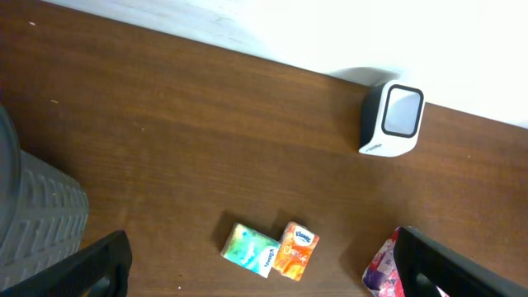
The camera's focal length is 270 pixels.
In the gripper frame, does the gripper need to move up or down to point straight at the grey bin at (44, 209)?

Down.

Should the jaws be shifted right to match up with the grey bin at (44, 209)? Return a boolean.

False

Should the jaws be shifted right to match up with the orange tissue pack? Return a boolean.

True

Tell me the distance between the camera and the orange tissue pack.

41.6 centimetres.

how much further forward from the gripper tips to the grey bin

10.6 centimetres.

